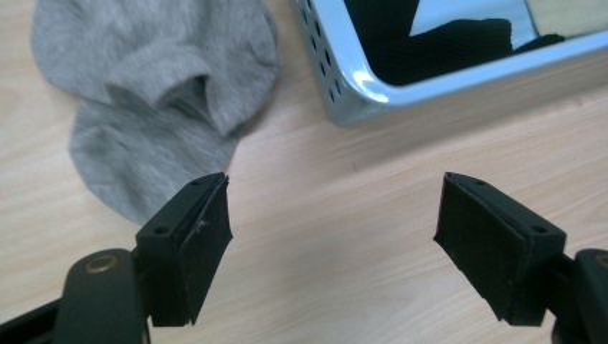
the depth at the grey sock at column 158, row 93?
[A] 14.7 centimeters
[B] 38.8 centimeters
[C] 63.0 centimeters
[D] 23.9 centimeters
[A] 14.7 centimeters

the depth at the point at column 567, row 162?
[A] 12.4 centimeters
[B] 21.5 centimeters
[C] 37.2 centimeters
[B] 21.5 centimeters

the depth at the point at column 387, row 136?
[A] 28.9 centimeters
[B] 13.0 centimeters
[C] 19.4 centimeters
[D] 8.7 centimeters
[C] 19.4 centimeters

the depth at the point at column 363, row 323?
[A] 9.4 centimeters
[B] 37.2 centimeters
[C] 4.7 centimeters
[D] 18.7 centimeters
[D] 18.7 centimeters

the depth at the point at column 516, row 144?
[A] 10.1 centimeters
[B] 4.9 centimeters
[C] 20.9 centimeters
[C] 20.9 centimeters

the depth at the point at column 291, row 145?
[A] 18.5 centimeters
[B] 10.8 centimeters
[A] 18.5 centimeters

